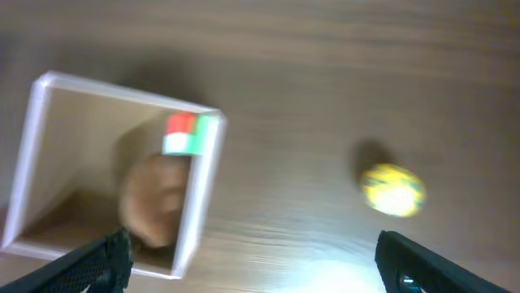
Operator: A tool is carried from the ball at (392, 186) straight over to the brown toy at (156, 180). Does it head right or left in the picture?
A: left
B: right
Robot: A
Operator: Numbering them 1 and 2 from the left in this photo, which gets number 1, the brown toy at (156, 180) or the ball at (392, 186)?
A: the ball
B: the brown toy
Robot: B
